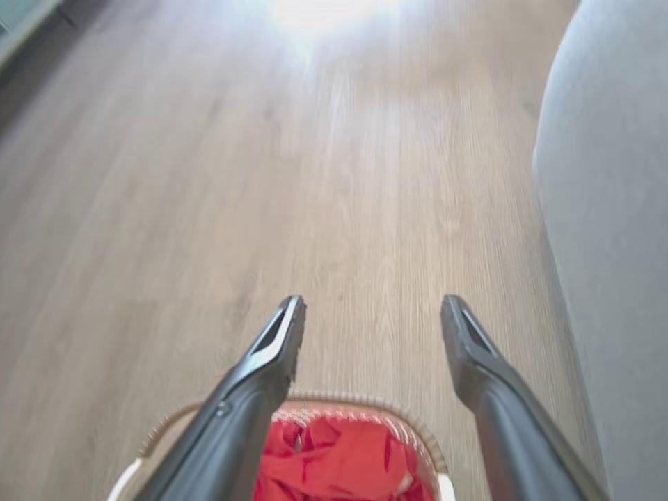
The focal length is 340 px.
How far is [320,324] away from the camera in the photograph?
499mm

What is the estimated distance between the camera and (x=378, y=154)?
2.031 feet

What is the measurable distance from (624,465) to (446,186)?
408mm

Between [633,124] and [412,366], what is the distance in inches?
13.25

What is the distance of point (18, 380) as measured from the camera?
65.8 cm

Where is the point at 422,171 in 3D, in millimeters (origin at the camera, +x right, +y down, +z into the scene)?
(151, -134, 567)

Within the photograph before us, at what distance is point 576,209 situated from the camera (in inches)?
10.63

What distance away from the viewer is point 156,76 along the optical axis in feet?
3.51

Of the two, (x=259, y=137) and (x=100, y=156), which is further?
(x=100, y=156)

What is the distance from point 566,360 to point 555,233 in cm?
15.8

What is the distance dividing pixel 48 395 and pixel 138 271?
0.24 meters

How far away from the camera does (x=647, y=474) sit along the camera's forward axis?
193 millimetres

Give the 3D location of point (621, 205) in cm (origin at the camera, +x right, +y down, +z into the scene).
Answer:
(19.0, -3.0, 20.6)

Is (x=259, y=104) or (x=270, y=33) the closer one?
(x=259, y=104)

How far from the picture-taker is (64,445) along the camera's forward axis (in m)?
0.55

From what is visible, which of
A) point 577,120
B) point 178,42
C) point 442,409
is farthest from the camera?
point 178,42

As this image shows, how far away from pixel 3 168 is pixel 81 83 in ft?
1.21

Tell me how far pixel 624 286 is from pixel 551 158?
0.510ft

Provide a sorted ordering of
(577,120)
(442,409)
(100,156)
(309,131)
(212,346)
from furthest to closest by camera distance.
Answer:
1. (100,156)
2. (309,131)
3. (212,346)
4. (442,409)
5. (577,120)

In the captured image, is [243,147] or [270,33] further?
[270,33]

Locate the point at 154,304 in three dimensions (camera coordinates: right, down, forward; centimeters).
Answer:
(-30.9, 9.4, 62.9)

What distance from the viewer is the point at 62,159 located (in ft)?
3.30

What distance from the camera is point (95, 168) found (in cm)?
92.7
